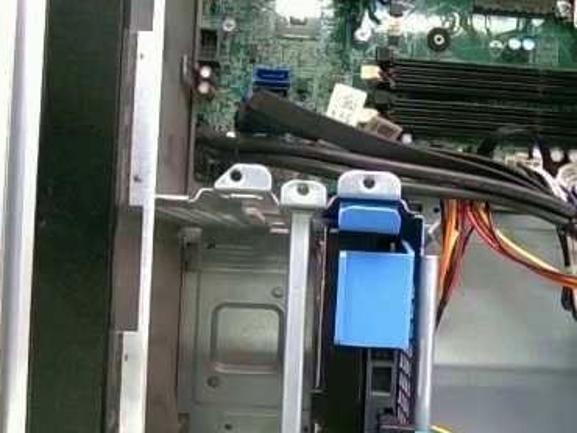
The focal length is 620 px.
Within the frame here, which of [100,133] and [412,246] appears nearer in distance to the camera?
[100,133]

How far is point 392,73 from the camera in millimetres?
306

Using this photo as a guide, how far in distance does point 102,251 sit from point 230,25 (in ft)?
0.64

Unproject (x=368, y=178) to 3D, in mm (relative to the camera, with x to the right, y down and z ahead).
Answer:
(22, -10, 171)

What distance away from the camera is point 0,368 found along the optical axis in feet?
1.08

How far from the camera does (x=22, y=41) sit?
0.34 meters

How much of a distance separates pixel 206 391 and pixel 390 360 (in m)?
0.17

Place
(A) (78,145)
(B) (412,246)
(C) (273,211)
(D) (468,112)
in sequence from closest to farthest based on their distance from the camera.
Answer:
1. (A) (78,145)
2. (B) (412,246)
3. (C) (273,211)
4. (D) (468,112)

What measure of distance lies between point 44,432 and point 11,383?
0.20 meters

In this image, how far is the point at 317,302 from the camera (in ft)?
0.58

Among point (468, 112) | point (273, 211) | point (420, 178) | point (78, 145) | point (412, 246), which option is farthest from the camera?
point (468, 112)

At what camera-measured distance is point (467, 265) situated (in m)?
0.33

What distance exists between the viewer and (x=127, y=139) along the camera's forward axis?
161 mm

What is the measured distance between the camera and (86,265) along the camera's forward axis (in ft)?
0.51

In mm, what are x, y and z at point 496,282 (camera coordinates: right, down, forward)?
(113, 36, 324)

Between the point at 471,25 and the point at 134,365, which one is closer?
the point at 134,365

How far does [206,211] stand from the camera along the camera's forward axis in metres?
0.22

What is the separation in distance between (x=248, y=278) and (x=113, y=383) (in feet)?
0.56

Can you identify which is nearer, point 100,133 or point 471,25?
point 100,133

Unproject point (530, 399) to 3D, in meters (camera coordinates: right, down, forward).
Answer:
(0.132, 0.100, 0.318)

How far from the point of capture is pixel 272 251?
32.5cm

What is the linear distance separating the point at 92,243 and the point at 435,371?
222mm

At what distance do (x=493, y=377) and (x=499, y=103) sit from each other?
0.14 m
